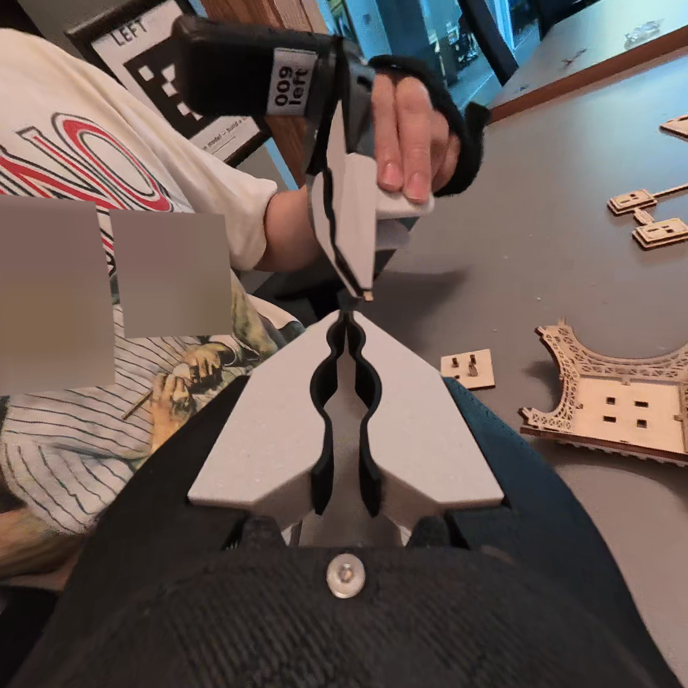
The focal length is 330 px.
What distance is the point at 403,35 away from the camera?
435.6 centimetres

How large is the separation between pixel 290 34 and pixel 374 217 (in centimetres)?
14.3

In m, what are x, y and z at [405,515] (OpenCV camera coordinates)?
(0.013, 0.036, 0.071)

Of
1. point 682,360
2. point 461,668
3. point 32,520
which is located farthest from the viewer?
point 32,520

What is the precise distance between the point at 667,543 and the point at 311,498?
0.442 ft

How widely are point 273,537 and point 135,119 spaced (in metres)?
0.401

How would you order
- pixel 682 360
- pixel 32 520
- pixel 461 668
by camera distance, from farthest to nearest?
pixel 32 520 → pixel 682 360 → pixel 461 668

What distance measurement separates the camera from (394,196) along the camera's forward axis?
0.584ft

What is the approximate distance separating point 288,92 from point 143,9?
27.88 inches

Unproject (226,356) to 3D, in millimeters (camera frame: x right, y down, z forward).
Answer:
(-109, 11, 311)

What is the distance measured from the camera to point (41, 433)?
8.29 inches

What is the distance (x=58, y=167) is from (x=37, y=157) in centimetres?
1.1

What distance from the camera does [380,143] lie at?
177 millimetres

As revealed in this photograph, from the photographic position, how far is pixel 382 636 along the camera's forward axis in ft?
0.144

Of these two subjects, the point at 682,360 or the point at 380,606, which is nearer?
the point at 380,606

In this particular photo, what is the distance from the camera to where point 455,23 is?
4.425 m

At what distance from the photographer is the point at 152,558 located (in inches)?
2.18

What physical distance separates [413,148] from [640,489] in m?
0.188

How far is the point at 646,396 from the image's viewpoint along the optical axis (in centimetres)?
15.4

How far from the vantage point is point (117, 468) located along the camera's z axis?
23.3cm

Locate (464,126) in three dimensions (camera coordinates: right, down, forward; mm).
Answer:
(78, -141, 214)

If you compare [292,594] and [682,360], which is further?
[682,360]

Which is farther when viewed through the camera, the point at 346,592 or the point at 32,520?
the point at 32,520
